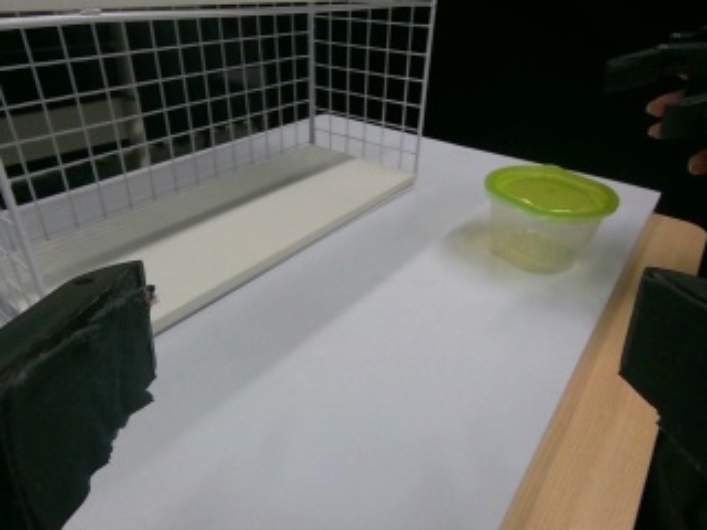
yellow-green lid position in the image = column 551, row 191
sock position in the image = not in the image
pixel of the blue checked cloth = blue checked cloth not visible
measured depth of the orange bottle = not visible
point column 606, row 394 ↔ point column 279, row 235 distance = 0.275 metres
